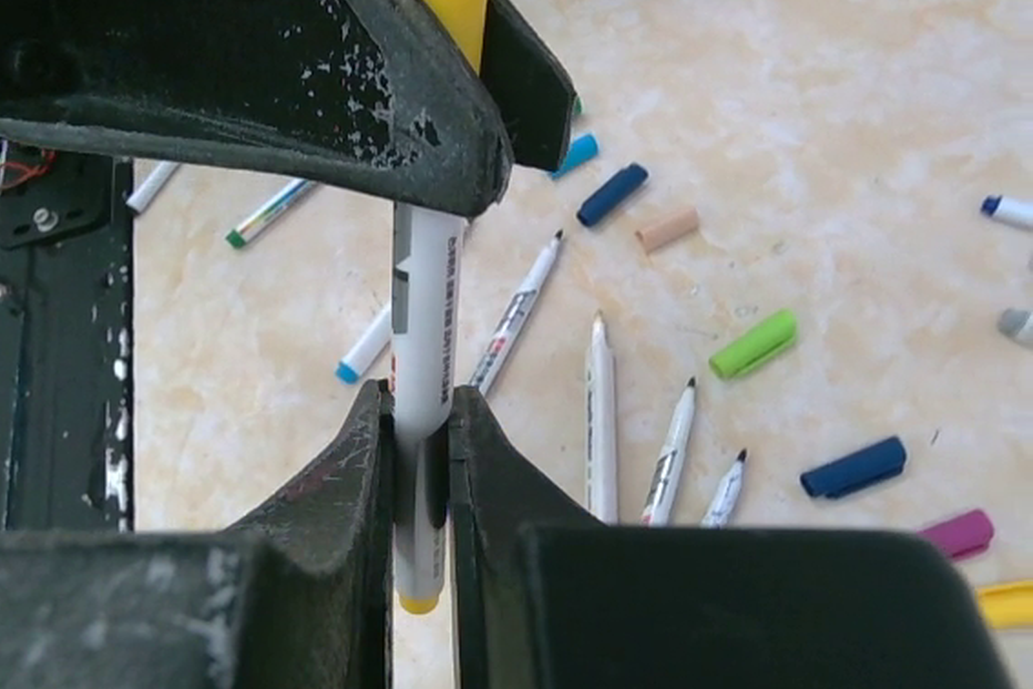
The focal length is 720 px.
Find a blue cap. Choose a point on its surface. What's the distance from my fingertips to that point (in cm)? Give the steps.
Where the fingertips would meet: pixel (431, 400), depth ≈ 14.9 cm
Blue cap: pixel (877, 462), depth ≈ 28.6 cm
Ahead = object depth - fingertip depth = 28.6 - 14.9 = 13.7 cm
Right of the fingertips ≈ 17.7 cm
Down from the fingertips ≈ 4.4 cm
Distance = √(ahead² + right² + down²) = √(13.7² + 17.7² + 4.4²) = 22.8 cm
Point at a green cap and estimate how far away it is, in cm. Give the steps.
Location: (771, 334)
Edge pixels: (715, 373), (795, 322)
Apparent span = √((795 - 715)² + (373 - 322)²) = 95 px
Real span ≈ 4.3 cm
Depth = focal length × real span / apparent span = 720 × 4.3 / 95 = 32.6 cm
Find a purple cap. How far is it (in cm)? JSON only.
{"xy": [966, 534], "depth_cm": 26.9}
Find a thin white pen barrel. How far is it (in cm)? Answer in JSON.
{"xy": [427, 237], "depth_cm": 9.6}
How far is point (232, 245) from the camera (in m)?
0.40
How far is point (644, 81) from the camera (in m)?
0.41
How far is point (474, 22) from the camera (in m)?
0.08
